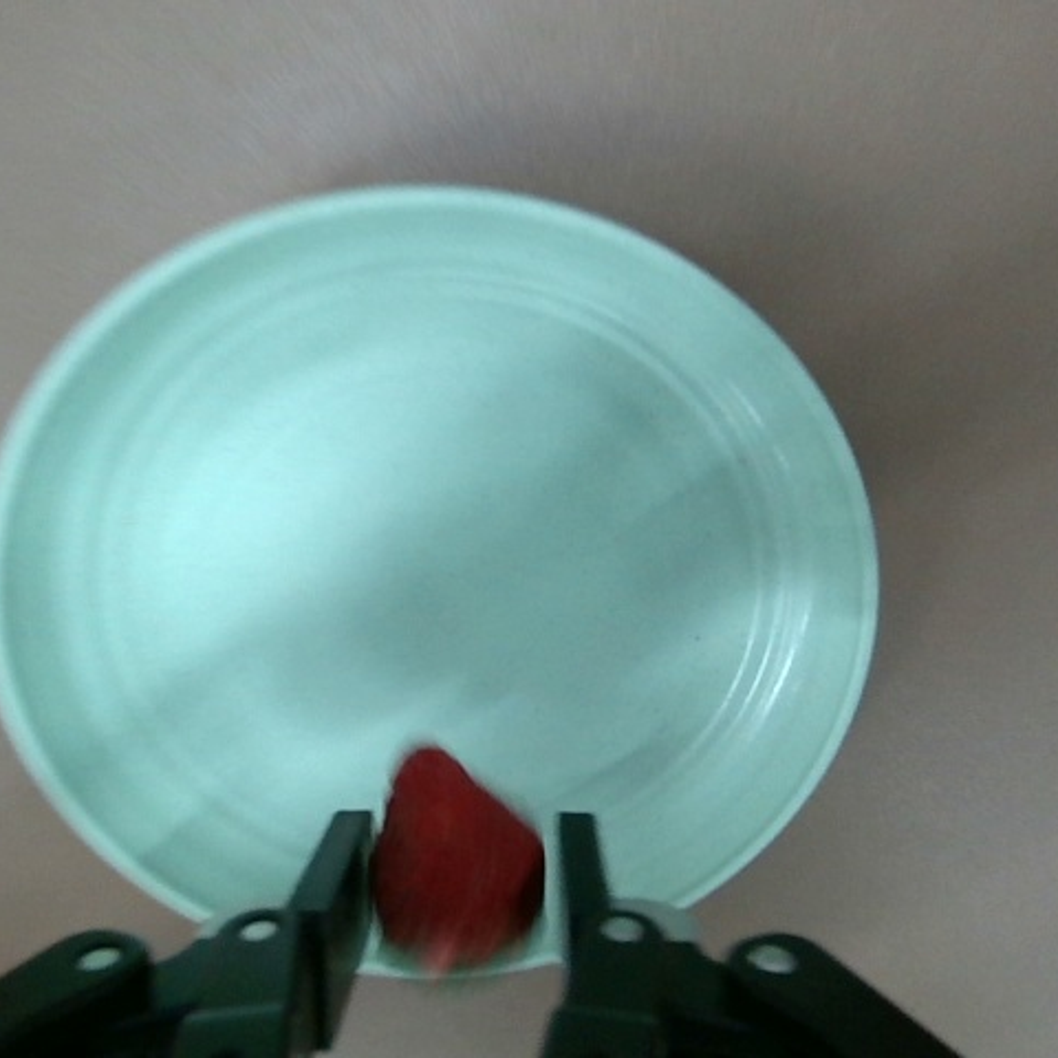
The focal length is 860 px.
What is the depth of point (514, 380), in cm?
19.0
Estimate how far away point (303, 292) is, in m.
0.17
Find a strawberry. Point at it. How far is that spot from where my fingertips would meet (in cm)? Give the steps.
Where the fingertips would meet: at (462, 861), depth ≈ 16.4 cm
Strawberry: at (457, 860), depth ≈ 14.1 cm
Forward = object depth - fingertip depth = 14.1 - 16.4 = -2.3 cm
Right of the fingertips ≈ 0.1 cm
Down from the fingertips ≈ -0.9 cm
Distance = √(forward² + right² + down²) = √((-2.3)² + 0.1² + (-0.9)²) = 2.5 cm
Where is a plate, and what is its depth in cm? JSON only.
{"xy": [404, 468], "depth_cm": 19.7}
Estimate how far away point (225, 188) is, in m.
0.18
